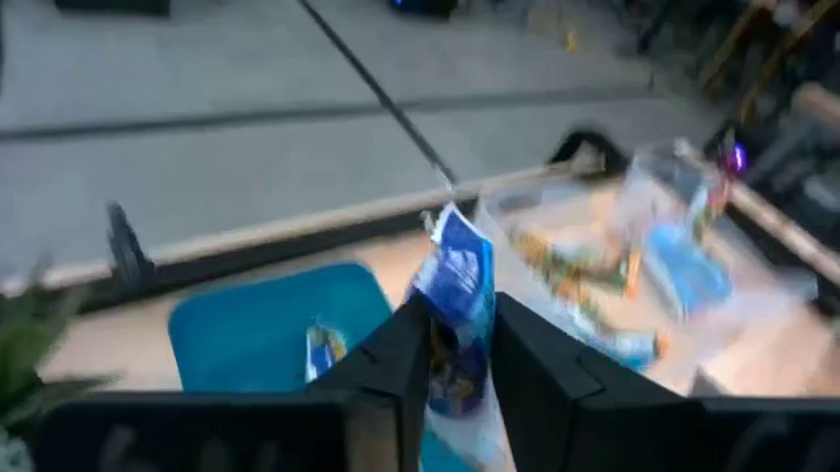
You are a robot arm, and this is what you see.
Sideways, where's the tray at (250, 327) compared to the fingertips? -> Left by 13.0 cm.
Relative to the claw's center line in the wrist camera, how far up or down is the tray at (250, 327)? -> Down by 10.1 cm.
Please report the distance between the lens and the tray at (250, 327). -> Approx. 29.2 cm.
